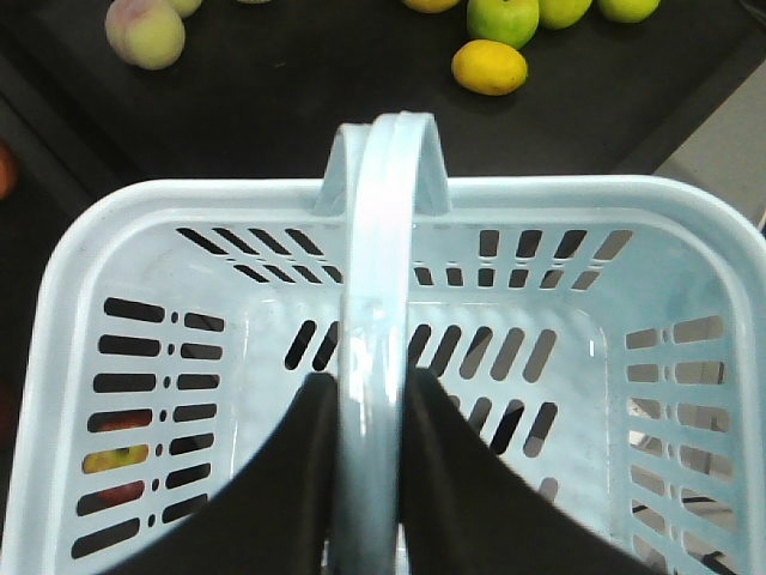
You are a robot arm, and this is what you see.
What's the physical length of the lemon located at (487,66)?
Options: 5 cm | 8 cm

8 cm

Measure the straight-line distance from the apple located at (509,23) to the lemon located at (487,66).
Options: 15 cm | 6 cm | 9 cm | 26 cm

6 cm

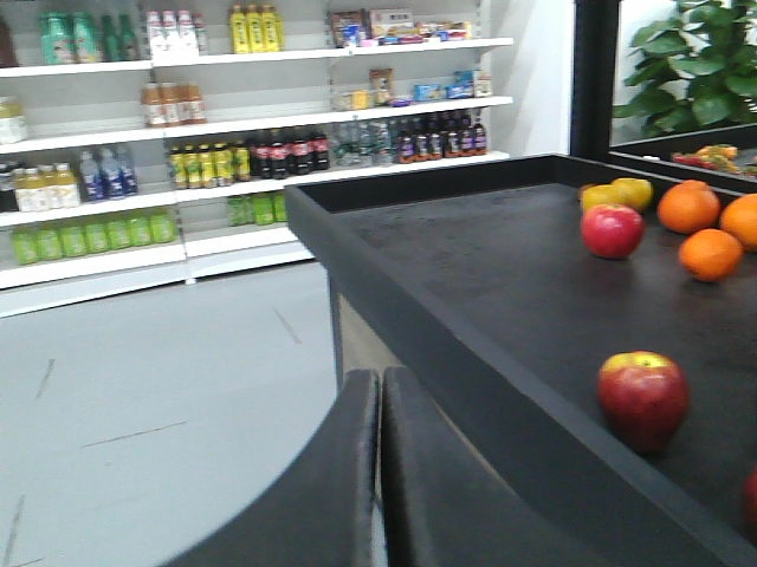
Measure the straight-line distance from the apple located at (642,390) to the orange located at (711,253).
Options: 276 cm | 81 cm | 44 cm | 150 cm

44 cm

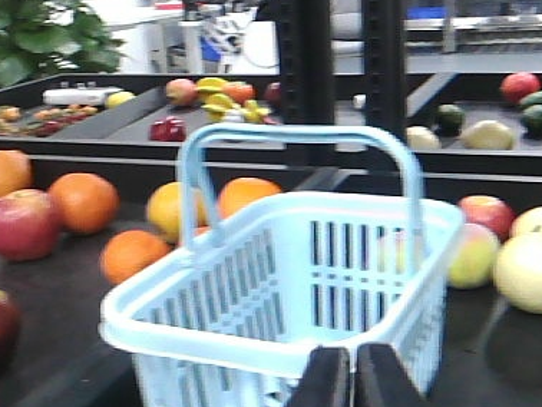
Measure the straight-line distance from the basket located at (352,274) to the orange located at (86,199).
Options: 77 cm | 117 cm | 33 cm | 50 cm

50 cm

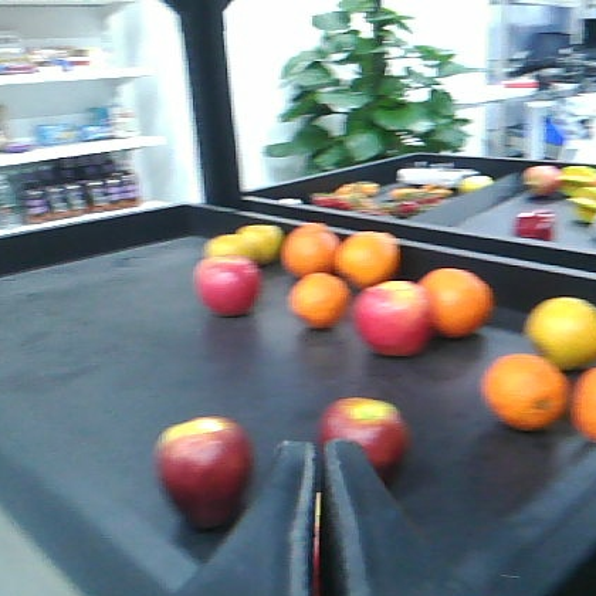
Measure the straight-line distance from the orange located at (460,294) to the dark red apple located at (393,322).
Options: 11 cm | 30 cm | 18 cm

11 cm

